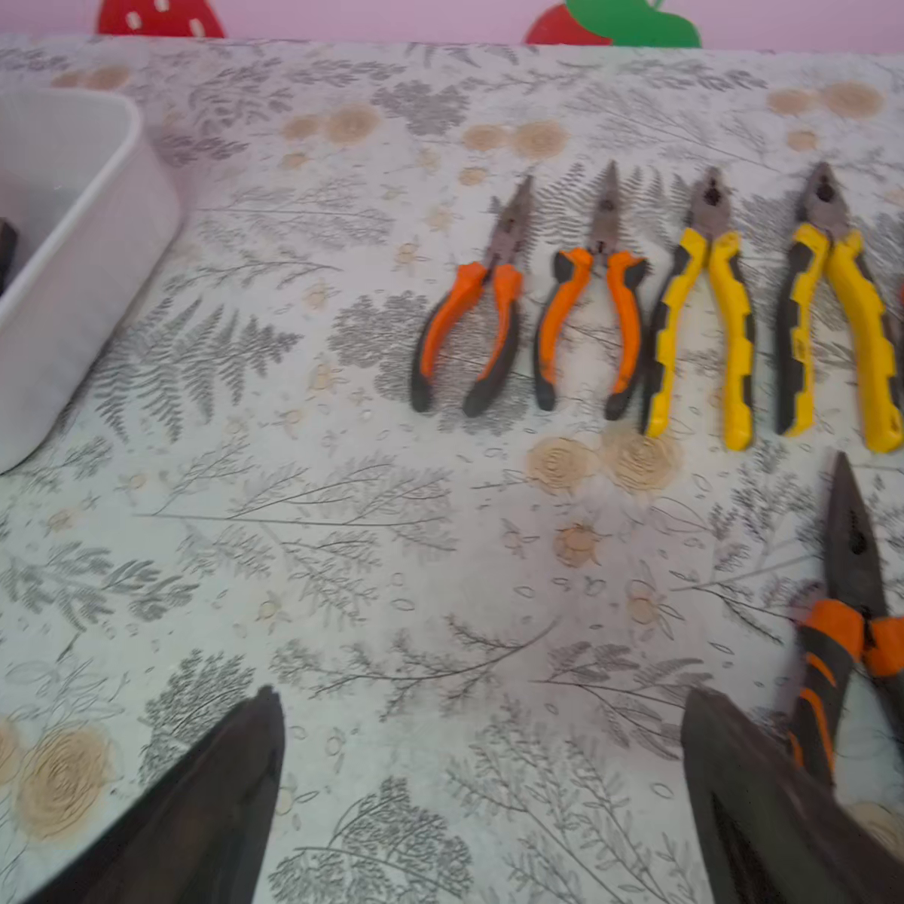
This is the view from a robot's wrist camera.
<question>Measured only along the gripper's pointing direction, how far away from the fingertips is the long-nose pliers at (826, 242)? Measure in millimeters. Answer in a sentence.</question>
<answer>Ignoring sideways offset, the long-nose pliers at (826, 242) are ahead of the fingertips along the gripper's pointing direction by 233 mm.</answer>
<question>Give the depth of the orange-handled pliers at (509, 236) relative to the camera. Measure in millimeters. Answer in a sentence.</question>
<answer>Seen from the camera, the orange-handled pliers at (509, 236) lie at a depth of 304 mm.</answer>
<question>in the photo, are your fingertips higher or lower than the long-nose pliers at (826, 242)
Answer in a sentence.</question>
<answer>The fingertips are lower in the photo.</answer>
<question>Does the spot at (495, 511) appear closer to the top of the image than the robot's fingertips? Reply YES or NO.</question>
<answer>YES.</answer>
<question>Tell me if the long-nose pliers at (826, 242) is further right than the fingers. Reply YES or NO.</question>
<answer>YES</answer>
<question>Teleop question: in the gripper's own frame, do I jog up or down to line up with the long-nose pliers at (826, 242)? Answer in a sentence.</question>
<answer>In gripper coordinates, the vertical direction toward the long-nose pliers at (826, 242) is up.</answer>
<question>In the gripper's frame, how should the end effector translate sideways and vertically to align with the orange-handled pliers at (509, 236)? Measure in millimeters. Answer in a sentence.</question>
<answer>The in-plane displacement from the gripper axis to the orange-handled pliers at (509, 236) amounts to 18 mm to the right and 55 mm up.</answer>
